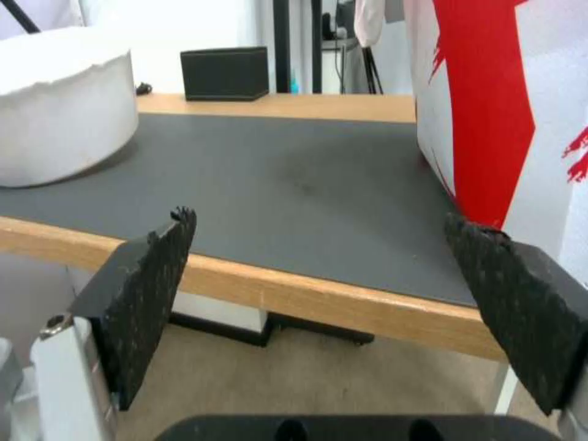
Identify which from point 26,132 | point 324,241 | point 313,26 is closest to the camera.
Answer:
point 324,241

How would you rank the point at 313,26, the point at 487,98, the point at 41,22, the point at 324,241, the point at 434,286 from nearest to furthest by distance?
the point at 487,98, the point at 434,286, the point at 324,241, the point at 41,22, the point at 313,26

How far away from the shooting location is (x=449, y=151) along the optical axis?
23.6 centimetres

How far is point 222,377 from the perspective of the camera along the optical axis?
3.752ft

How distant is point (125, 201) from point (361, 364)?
1022mm

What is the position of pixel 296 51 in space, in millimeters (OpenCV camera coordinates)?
(-1, -554, 1271)

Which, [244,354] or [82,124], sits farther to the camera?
[244,354]

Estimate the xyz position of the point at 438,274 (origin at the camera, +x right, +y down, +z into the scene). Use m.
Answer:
(0.107, 0.029, 0.225)

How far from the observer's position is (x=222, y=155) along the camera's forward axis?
17.59 inches

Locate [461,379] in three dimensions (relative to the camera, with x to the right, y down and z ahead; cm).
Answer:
(60.9, 42.9, 110.1)

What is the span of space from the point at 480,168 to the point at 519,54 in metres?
0.058

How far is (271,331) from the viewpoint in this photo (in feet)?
4.209

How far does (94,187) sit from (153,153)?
105mm

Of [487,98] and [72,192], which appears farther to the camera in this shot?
[72,192]

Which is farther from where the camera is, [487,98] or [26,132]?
[26,132]

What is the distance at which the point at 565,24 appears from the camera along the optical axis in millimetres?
139

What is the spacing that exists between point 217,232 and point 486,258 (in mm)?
233

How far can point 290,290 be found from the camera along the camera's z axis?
232mm

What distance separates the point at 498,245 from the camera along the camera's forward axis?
0.312ft

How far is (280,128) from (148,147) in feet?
0.741

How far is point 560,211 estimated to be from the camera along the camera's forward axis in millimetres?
160

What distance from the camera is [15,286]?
3.512ft

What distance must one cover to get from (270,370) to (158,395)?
0.418m
